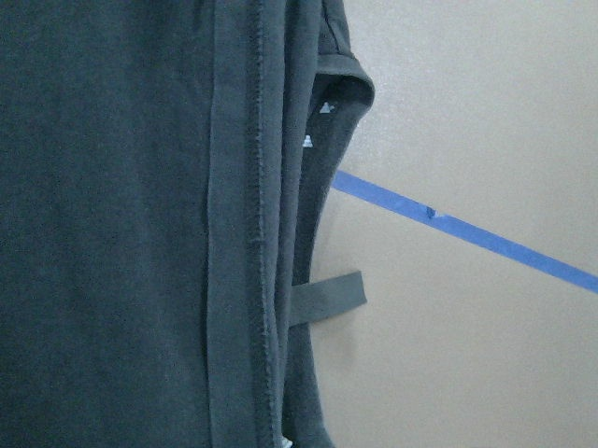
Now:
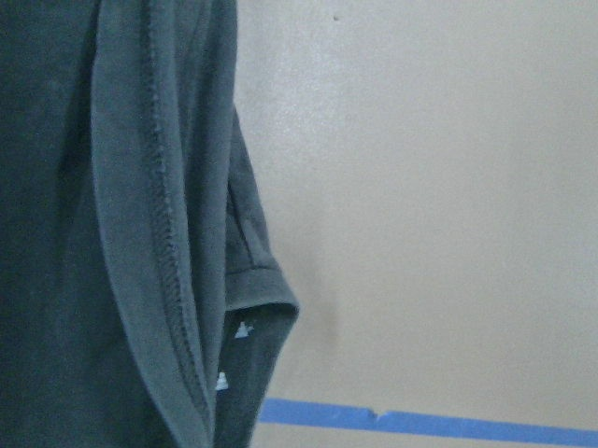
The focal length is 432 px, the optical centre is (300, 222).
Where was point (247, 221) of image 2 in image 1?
[334, 22]
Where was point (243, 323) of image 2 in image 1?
[326, 103]
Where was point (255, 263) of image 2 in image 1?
[340, 50]
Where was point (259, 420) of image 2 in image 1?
[334, 186]
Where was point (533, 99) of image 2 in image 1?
out of view
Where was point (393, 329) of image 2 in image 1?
[453, 149]
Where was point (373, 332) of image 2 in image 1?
[434, 146]
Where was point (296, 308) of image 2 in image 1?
[372, 93]
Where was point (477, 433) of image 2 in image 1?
[528, 260]
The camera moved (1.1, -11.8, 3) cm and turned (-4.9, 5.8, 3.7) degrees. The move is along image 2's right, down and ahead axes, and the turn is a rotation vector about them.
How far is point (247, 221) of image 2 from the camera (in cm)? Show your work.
In image 1: (334, 22)
Lens distortion: small
With the camera's turn undone = (334, 22) rotated by (4.9, -5.8, -3.7) degrees = (276, -25)
Disparity in y = -25 - 221 = -246 px
Pixels from centre = -25 - 222 = -247 px
Depth = (focal length × move down - pixels from centre × move ahead) / disparity = (432 × (-11.8) - (-247) × 3) / (-246) = (-5097.6 - (-741)) / (-246) = -4356.6 / (-246) = 17.7 cm
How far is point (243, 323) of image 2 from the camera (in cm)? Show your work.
In image 1: (326, 103)
Lens distortion: small
With the camera's turn undone = (326, 103) rotated by (4.9, -5.8, -3.7) degrees = (273, 62)
Disparity in y = 62 - 323 = -261 px
Pixels from centre = 62 - 222 = -160 px
Depth = (focal length × move down - pixels from centre × move ahead) / disparity = (432 × (-11.8) - (-160) × 3) / (-261) = (-5097.6 - (-480)) / (-261) = -4617.6 / (-261) = 17.7 cm
